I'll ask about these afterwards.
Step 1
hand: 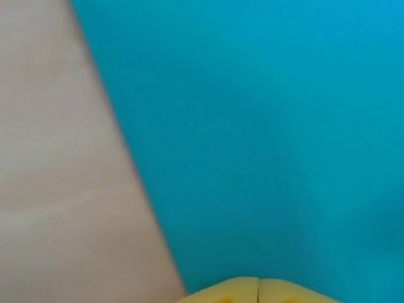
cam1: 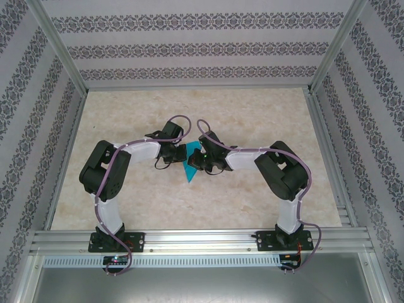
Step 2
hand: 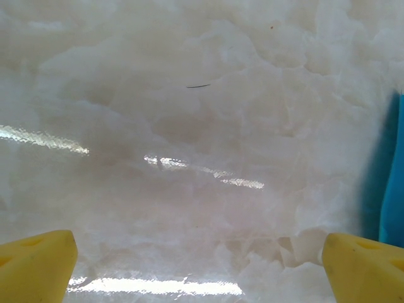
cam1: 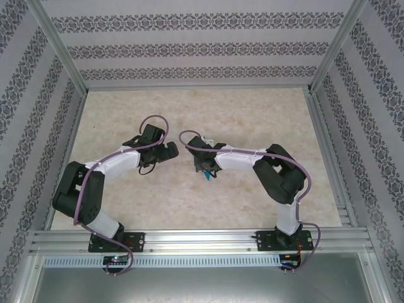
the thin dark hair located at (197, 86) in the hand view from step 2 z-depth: 13.4 cm
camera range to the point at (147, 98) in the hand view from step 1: 8.3 cm
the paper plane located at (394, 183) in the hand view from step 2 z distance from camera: 17.6 cm
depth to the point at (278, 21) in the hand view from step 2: 14.6 cm
